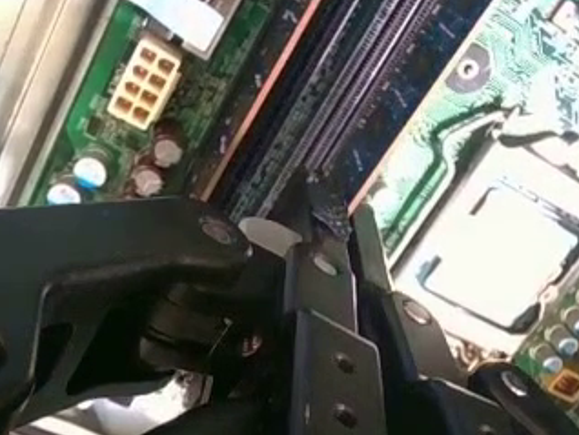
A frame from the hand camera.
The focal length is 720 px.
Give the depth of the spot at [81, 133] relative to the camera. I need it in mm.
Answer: 179 mm
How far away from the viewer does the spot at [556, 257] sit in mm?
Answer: 197 mm
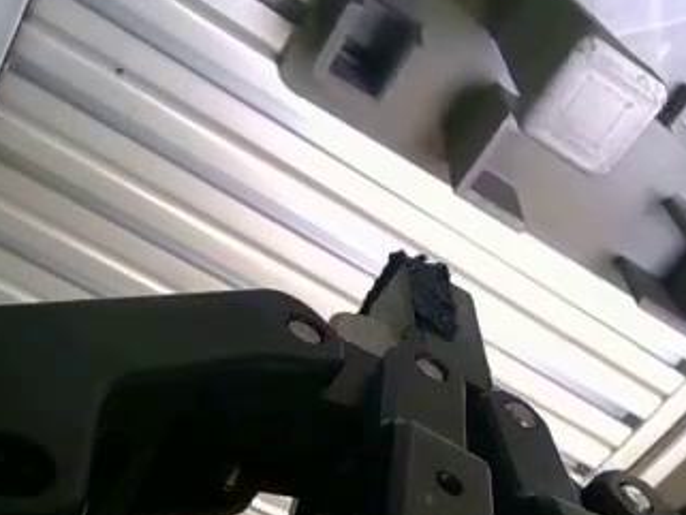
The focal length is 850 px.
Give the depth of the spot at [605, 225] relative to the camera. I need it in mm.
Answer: 367 mm
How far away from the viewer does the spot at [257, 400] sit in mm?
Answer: 102 mm
